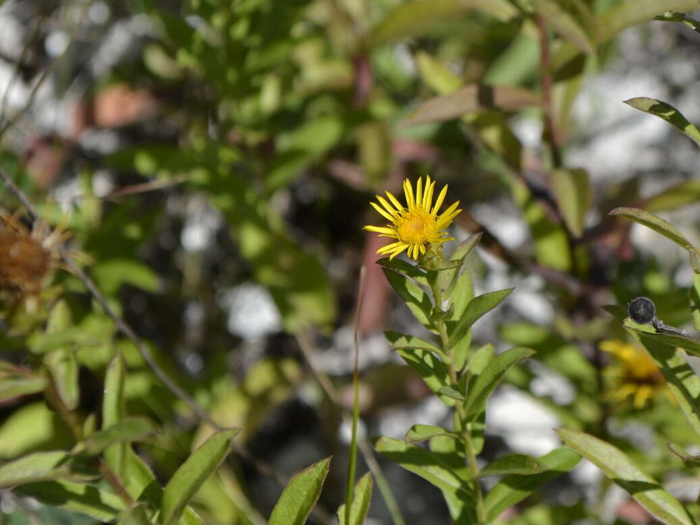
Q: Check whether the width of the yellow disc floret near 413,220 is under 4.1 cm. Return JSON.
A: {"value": true}
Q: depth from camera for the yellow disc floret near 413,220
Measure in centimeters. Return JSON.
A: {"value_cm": 52.8}
